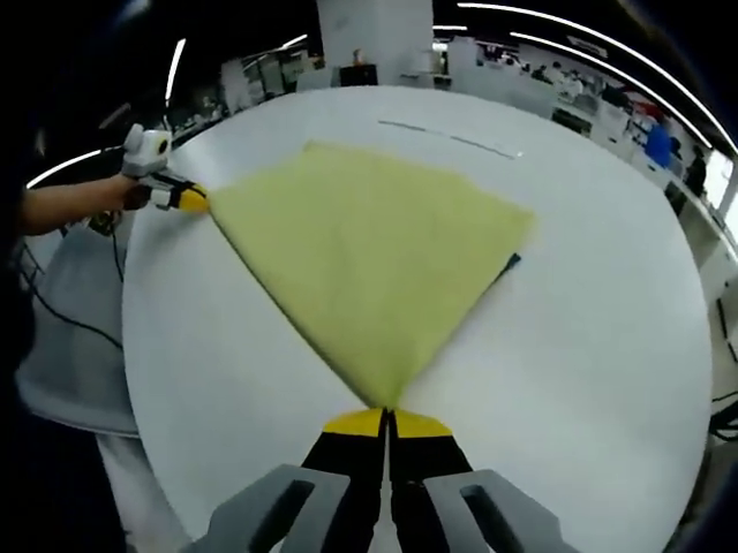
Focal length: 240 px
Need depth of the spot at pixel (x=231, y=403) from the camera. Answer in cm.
12.5 cm.
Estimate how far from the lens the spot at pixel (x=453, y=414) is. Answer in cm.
11.4 cm.
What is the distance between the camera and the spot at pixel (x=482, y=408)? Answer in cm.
11.3 cm.
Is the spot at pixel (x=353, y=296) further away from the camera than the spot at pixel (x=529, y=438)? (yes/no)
Yes.
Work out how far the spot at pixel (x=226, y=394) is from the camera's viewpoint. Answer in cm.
12.8 cm.
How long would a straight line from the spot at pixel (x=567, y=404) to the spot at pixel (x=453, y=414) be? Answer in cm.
7.4 cm.
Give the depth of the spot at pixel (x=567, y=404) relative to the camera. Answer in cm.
10.3 cm.
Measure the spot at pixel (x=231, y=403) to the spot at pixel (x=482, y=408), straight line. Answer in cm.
15.0 cm.
